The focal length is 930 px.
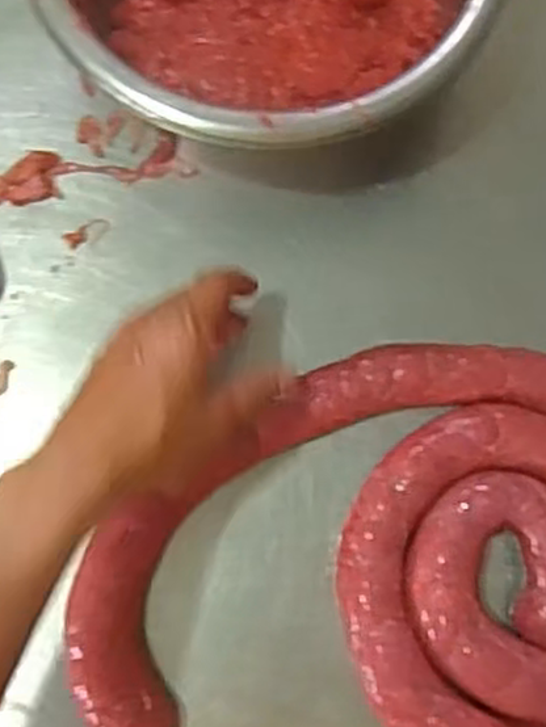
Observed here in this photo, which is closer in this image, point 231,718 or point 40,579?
point 40,579

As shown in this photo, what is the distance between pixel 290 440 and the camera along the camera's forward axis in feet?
1.813

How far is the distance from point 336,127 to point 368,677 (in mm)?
306

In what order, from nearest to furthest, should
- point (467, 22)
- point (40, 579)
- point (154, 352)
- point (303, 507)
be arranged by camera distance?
1. point (40, 579)
2. point (154, 352)
3. point (467, 22)
4. point (303, 507)

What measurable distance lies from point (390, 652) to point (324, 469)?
11.1 centimetres

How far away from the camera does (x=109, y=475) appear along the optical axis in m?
0.414

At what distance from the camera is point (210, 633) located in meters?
0.563

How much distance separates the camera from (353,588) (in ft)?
1.775

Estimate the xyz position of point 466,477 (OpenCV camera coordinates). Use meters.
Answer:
(0.113, 0.065, 0.546)

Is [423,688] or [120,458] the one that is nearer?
[120,458]

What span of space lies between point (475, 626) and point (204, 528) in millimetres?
165

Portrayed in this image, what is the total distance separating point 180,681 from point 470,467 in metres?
0.206

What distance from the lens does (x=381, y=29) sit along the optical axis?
594 mm

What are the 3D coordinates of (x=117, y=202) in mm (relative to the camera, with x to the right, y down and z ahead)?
(-102, -106, 604)

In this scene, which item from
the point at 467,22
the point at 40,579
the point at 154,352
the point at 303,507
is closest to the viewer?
the point at 40,579

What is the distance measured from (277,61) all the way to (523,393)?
0.256m

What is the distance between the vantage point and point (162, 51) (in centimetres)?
58.1

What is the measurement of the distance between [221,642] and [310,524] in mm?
85

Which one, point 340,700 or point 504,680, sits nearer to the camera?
point 504,680

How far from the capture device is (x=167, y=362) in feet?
1.470

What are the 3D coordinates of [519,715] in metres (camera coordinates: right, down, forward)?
(0.135, 0.191, 0.526)

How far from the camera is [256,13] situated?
0.578m

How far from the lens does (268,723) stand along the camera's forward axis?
584 mm
